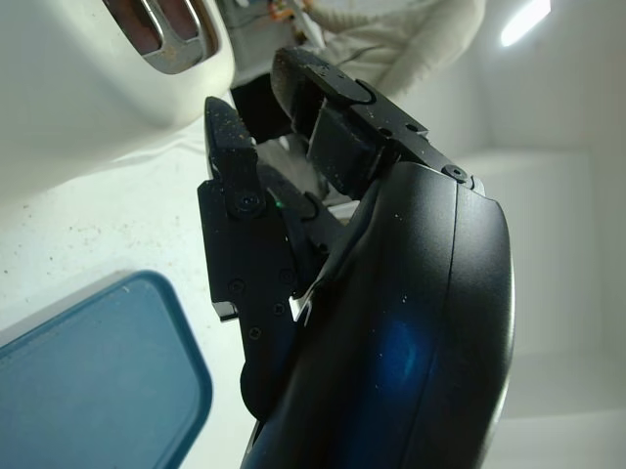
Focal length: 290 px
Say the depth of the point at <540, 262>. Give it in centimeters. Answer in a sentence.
The camera sees the point at <540, 262> at a depth of 265 cm.
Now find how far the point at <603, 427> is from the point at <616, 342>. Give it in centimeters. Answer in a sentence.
The 3D distance between the point at <616, 342> and the point at <603, 427> comes to 76 cm.
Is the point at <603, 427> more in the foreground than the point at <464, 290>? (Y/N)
N
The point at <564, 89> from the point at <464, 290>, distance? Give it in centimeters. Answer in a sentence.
The point at <464, 290> lies at a distance from the point at <564, 89> of about 340 cm.
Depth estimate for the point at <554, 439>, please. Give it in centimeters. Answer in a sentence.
In camera coordinates, the point at <554, 439> has a depth of 251 cm.
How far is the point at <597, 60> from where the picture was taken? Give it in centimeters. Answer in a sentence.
The point at <597, 60> lies at roughly 222 cm from the camera.
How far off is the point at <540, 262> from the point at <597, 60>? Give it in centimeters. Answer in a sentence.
The point at <540, 262> lies at a distance from the point at <597, 60> of about 170 cm.
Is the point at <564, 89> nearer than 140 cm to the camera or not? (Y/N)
N
